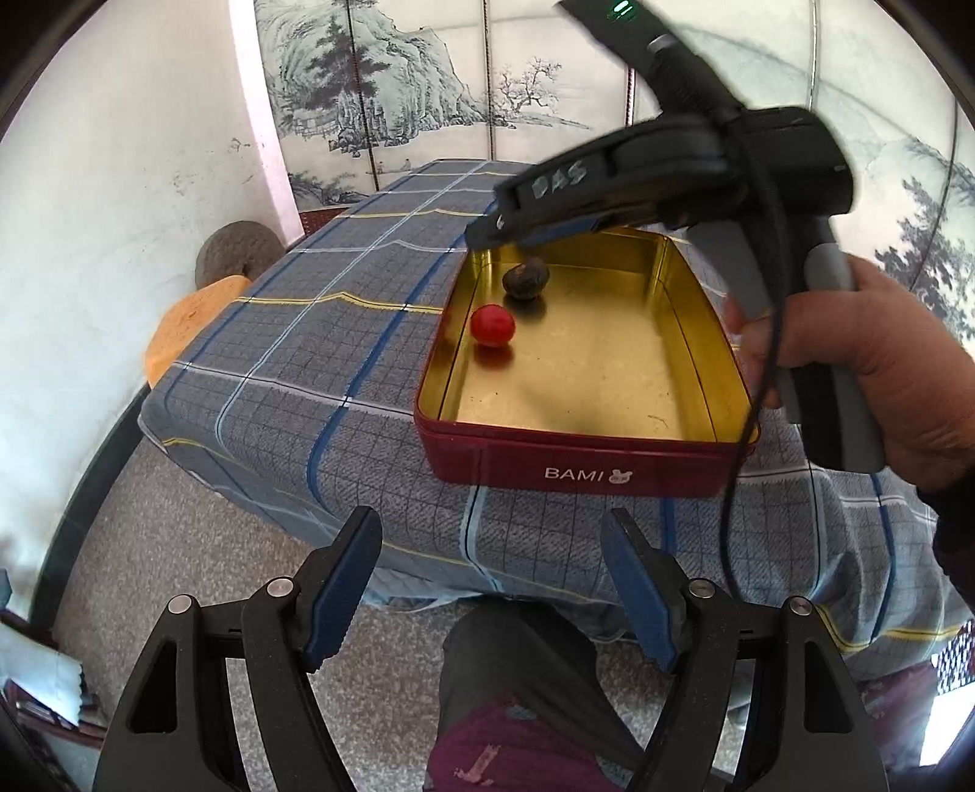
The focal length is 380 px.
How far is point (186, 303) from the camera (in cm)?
70.6
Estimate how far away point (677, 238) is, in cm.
39.4
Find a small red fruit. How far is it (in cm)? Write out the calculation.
Location: (492, 325)
Edge pixels: (469, 326), (515, 326)
Size in the image = 515 - 469 = 46 px
Actual size ~ 3.2 cm
Depth = focal length * actual size / size in the image = 380 * 3.2 / 46 = 26.4 cm
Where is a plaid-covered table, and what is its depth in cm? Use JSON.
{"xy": [317, 340], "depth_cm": 28.3}
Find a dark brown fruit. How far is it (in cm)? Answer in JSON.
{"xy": [526, 278], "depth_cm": 28.6}
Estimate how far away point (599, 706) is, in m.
0.239
